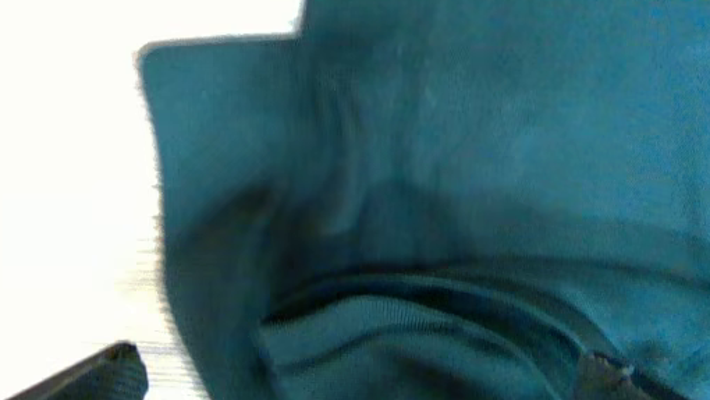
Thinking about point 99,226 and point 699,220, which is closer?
point 699,220

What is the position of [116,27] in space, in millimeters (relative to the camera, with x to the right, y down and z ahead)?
(-95, -69, 182)

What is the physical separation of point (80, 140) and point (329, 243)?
115 mm

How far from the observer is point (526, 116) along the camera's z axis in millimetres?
176

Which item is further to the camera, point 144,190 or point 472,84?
point 144,190

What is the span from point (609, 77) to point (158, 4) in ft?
0.581

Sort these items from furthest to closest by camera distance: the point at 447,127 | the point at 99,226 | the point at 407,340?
the point at 99,226, the point at 447,127, the point at 407,340

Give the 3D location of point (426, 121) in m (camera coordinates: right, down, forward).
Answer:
(0.028, -0.031, 0.180)

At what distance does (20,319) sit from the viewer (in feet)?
0.701

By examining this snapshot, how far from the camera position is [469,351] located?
0.159 metres

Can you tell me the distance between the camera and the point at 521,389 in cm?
16.1

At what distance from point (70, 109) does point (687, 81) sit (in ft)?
0.808

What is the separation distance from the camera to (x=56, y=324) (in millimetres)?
212

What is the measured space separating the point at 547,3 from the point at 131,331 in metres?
0.225

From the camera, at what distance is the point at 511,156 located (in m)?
0.180

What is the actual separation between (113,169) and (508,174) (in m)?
0.166

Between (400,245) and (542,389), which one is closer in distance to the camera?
(542,389)

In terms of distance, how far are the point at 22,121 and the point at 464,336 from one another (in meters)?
0.201

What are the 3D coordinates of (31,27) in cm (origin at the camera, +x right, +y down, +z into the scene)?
(-13.1, -7.0, 18.5)

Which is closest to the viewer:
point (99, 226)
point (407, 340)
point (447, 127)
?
point (407, 340)

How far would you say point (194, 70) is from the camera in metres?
0.183

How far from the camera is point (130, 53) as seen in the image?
18.4cm

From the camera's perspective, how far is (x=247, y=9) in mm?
177
